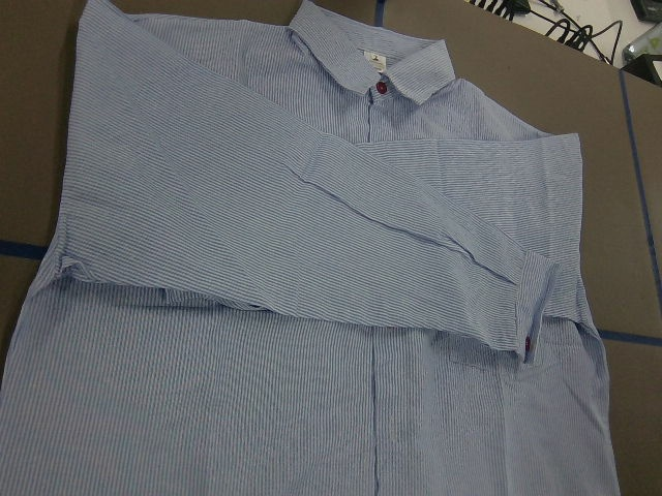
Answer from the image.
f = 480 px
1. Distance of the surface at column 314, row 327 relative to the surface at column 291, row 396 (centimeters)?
5.7 centimeters
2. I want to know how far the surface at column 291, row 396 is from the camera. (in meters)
0.367 meters
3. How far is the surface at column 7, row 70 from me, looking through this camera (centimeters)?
35.6 centimeters
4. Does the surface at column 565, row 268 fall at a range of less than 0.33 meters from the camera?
No
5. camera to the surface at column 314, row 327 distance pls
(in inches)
15.3 inches
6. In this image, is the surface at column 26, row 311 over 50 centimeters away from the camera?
No
